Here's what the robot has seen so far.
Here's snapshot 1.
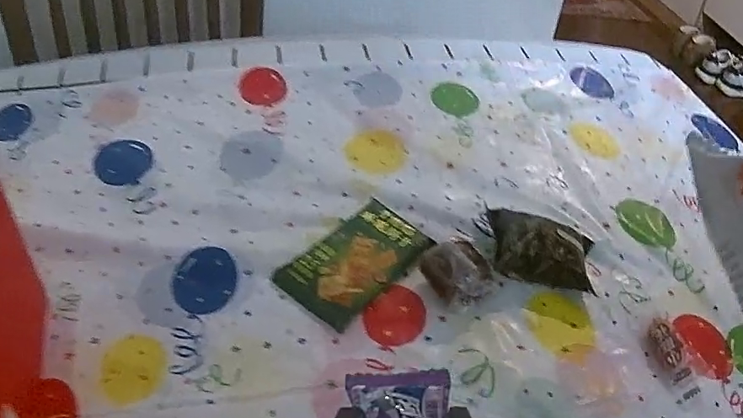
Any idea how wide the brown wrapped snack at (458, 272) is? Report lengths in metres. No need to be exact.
0.03
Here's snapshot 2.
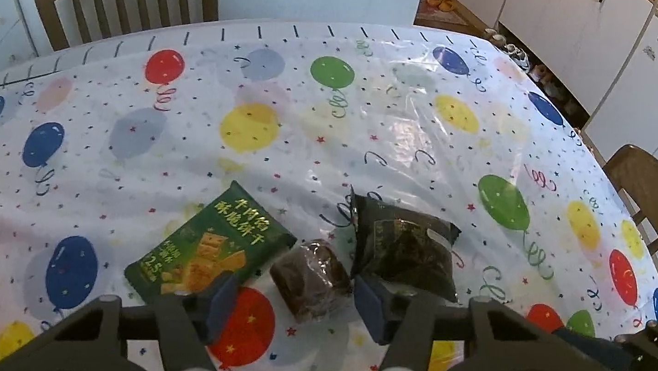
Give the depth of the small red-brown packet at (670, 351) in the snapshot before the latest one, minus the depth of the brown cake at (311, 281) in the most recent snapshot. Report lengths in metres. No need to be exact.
0.18
